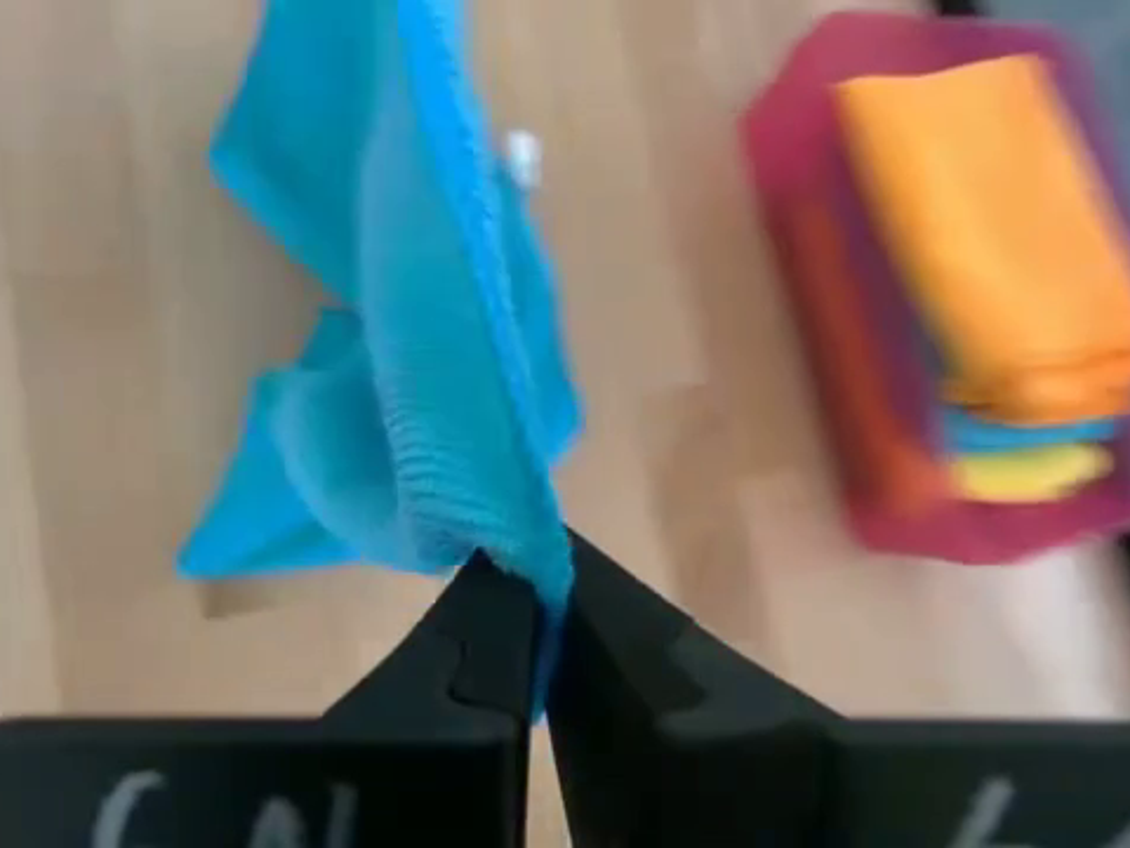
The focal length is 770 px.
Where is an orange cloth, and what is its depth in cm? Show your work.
Location: (982, 187)
Opposite edges: (937, 74), (1082, 417)
Span in the image = √((1082 - 937)² + (417 - 74)²) = 372 px
Actual span ≈ 15.8 cm
Distance from the camera = focal length · actual span / span in the image = 770 · 15.8 / 372 = 32.7 cm
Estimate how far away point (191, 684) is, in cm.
26.1
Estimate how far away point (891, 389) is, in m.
0.34
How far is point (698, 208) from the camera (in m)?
0.38
